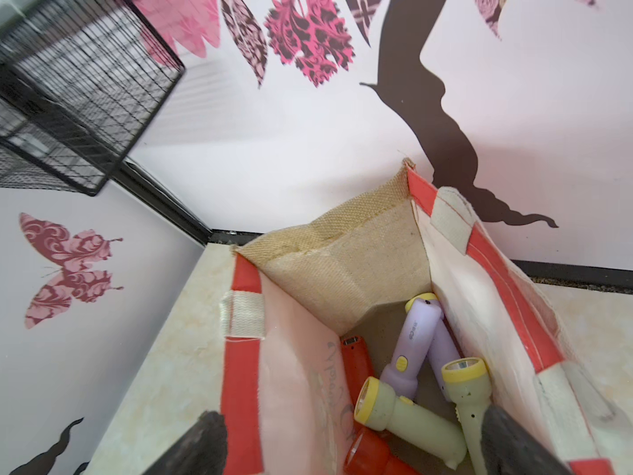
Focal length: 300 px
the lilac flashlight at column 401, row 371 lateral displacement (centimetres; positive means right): 5.4
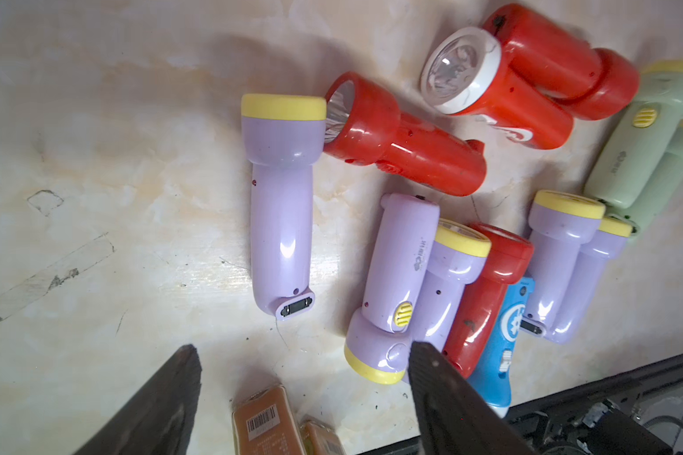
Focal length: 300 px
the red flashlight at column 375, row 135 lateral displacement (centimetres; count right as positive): 4.0
